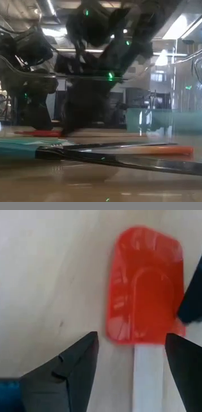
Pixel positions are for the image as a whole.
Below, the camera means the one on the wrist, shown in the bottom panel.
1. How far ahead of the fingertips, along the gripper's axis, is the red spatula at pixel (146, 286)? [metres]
0.034 m
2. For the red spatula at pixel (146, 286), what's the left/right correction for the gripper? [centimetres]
right 1.1 cm
